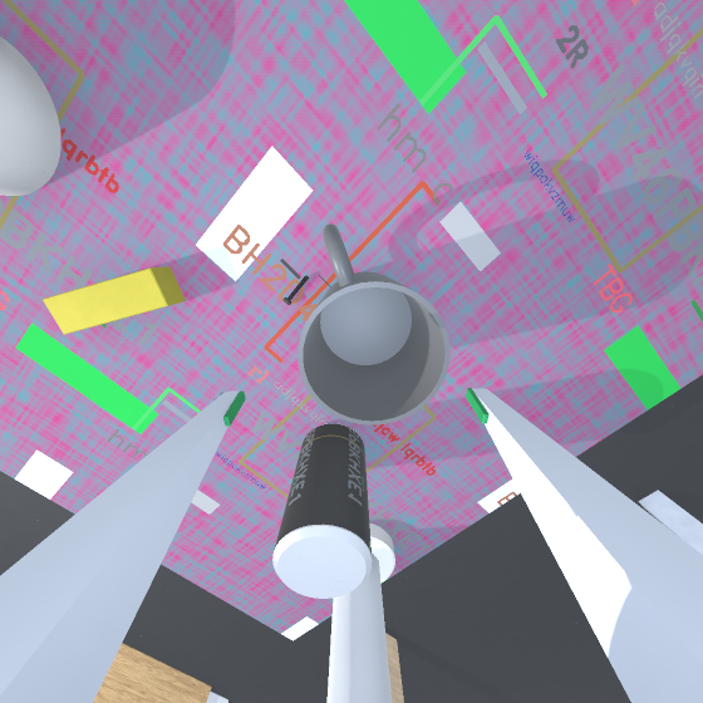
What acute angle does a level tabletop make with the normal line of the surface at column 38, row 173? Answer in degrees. 5
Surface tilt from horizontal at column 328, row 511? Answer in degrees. 90
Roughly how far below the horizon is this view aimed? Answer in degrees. 71
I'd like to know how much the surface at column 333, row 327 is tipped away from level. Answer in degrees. 0
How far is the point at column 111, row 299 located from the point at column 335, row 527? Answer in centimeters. 24.0
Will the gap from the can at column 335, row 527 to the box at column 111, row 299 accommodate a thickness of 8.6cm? yes
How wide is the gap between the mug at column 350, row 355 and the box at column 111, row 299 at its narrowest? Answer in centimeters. 11.6
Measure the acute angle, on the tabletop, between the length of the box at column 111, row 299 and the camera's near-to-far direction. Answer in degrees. 75
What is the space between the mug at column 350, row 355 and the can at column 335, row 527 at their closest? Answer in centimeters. 6.4
